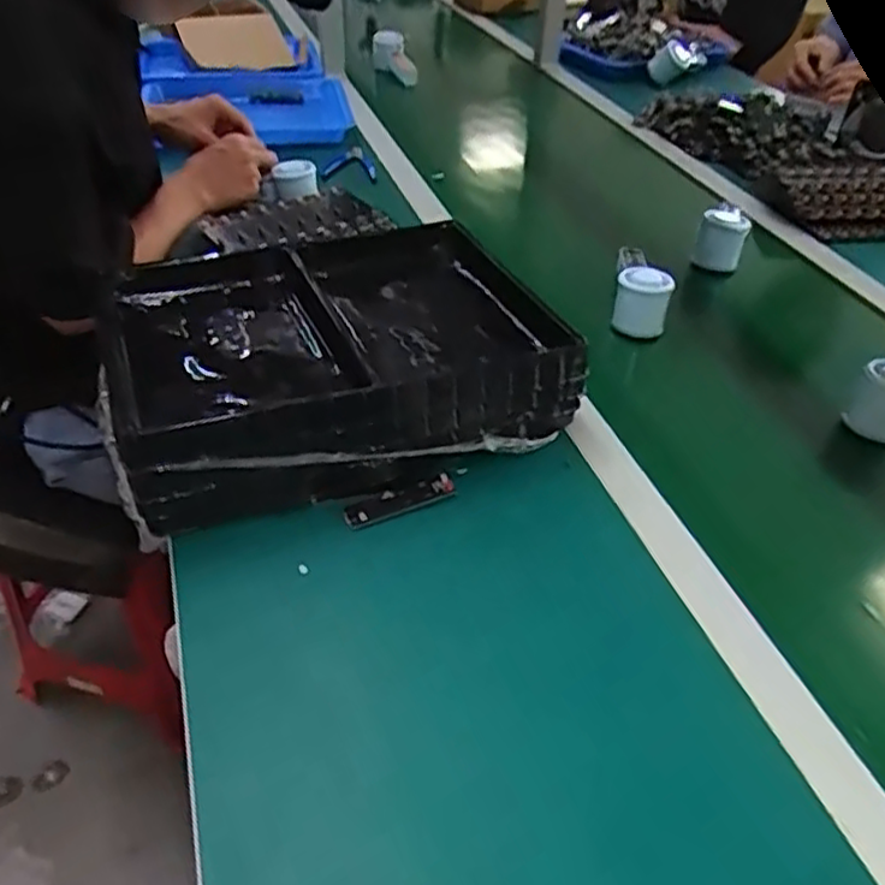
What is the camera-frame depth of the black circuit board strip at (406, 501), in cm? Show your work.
Edges: (344, 519), (454, 482)
True size across the view: about 9.2 cm
Size in the image = sqrt((454 - 344)^2 + (519 - 482)^2) = 116 px
Focal length: about 790 px
Distance from the camera = focal length * true size / size in the image = 790 * 9.2 / 116 = 62.7 cm
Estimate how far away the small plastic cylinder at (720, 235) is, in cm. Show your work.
Edges: (732, 206), (709, 272)
True size across the view: about 8.5 cm
Size in the image = sqrt((732 - 709)^2 + (272 - 206)^2) = 70 px
Distance from the camera = focal length * true size / size in the image = 790 * 8.5 / 70 = 95.9 cm
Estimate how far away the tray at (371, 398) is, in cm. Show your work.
Edges: (106, 447), (583, 339)
True size across the view: about 44.6 cm
Size in the image = sqrt((583 - 106)^2 + (447 - 339)^2) = 489 px
Distance from the camera = focal length * true size / size in the image = 790 * 44.6 / 489 = 72.1 cm
